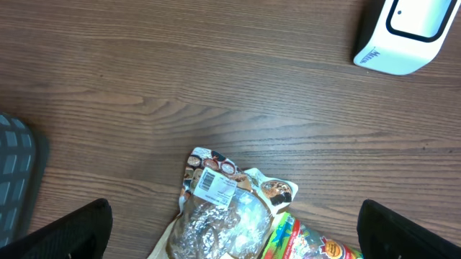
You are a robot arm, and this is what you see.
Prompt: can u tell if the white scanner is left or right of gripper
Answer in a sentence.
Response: In this image, the white scanner sits on the gripper's right.

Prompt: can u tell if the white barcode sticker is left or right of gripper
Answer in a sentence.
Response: In this image, the white barcode sticker sits on the gripper's left.

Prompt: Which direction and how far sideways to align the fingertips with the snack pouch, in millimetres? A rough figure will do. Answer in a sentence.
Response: The sideways correction needed to align the end effector with the snack pouch is 8mm to the right.

